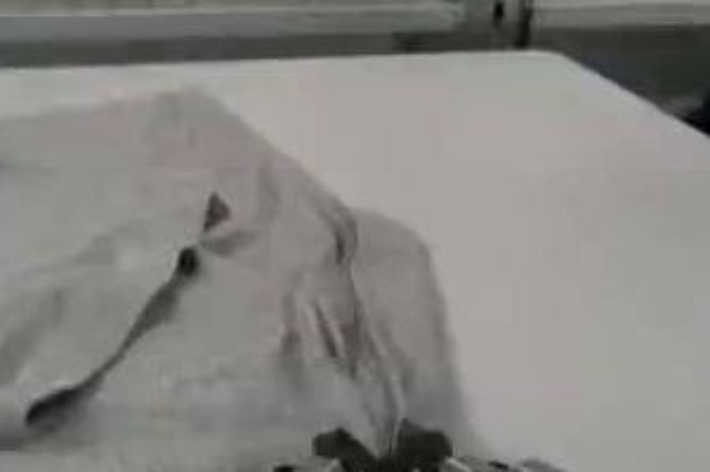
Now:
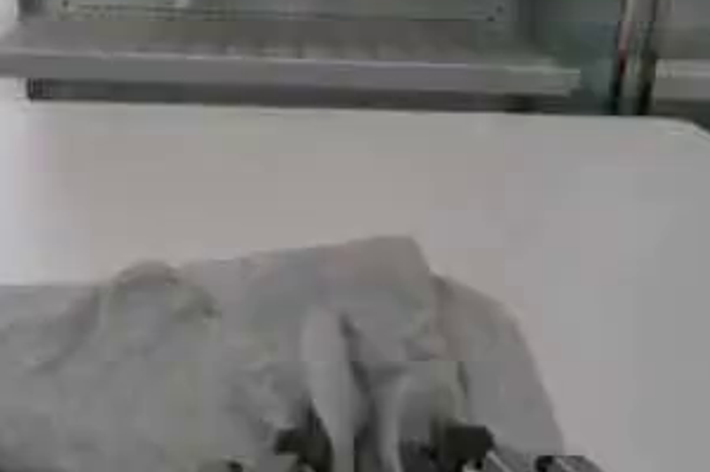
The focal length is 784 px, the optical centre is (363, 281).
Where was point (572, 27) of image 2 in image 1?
out of view
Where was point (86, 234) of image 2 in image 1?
[21, 198]
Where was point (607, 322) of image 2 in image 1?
[491, 237]
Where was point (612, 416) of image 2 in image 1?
[496, 311]
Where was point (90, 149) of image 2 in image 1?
[6, 117]
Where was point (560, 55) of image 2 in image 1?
out of view
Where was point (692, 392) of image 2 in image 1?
[559, 287]
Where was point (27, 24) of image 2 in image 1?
out of view
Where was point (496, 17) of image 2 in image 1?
out of view
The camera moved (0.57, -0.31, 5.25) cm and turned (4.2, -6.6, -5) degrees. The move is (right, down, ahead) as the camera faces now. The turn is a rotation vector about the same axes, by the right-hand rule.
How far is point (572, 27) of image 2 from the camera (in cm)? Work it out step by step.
Same point in image 1: out of view, so can't triangulate
Depth by eye ≈ 124.7 cm
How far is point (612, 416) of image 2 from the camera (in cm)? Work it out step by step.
Same point in image 1: (496, 311)
Lens distortion: small
With the camera's turn undone = (496, 311) rotated by (-4.2, 6.6, 5) degrees = (586, 386)
Parallax in y = 386 - 416 = -30 px
Pixels from centre = 386 - 281 = 105 px
Depth = (focal length · move down - pixels from centre · move ahead) / parallax = (784 · (-0.31) - 105 · 5.25) / (-30) = (-243.04 - 551.25) / (-30) = -794.29 / (-30) = 26.5 cm
